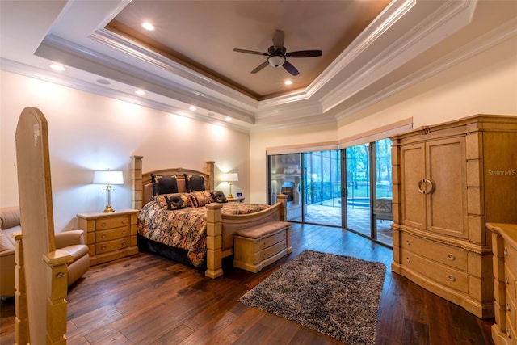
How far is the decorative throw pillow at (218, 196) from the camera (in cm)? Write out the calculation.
Opposite edges: (210, 192), (227, 201)
Real span ~ 40.4 cm
Span in pixels = sqrt((227 - 210)**2 + (201 - 192)**2) = 19 px
Focal length ~ 230 px
Distance from the camera = focal length * real span / span in pixels = 230 * 40.4 / 19 = 489.1 cm
